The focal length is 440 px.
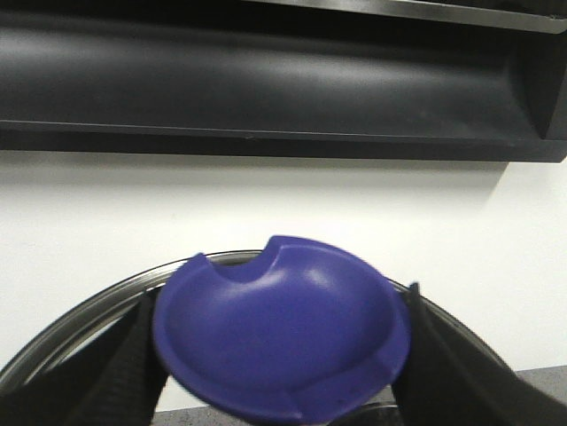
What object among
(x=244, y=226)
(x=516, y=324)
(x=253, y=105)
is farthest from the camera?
(x=516, y=324)

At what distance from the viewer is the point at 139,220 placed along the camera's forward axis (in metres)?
0.42

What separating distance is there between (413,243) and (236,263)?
357mm

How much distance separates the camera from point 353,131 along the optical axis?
38.5 centimetres

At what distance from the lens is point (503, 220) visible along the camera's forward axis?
512 mm

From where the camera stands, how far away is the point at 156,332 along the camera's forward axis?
0.10 meters

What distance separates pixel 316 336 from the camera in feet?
0.36

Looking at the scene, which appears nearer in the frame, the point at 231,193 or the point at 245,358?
the point at 245,358

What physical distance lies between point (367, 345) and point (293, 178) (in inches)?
13.50

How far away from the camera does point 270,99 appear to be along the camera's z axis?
0.37 m

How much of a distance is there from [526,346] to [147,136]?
1.755ft

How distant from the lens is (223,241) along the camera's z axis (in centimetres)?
44.5

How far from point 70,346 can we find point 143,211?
24.0cm

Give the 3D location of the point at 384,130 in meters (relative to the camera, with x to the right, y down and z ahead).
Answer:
(0.091, -0.059, 0.394)

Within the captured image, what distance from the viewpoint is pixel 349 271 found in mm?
124

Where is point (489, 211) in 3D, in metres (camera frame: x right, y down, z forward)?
(0.236, 0.019, 0.505)

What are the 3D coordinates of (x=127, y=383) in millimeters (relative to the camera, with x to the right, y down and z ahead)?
(-30, 36, 85)

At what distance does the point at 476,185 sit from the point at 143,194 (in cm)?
35.7

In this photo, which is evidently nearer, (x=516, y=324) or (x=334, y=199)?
(x=334, y=199)

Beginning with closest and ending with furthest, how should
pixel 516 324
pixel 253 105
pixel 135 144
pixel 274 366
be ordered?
1. pixel 274 366
2. pixel 135 144
3. pixel 253 105
4. pixel 516 324

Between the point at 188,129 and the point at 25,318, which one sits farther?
the point at 25,318

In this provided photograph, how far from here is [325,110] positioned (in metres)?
0.38

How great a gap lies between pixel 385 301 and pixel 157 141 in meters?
0.27
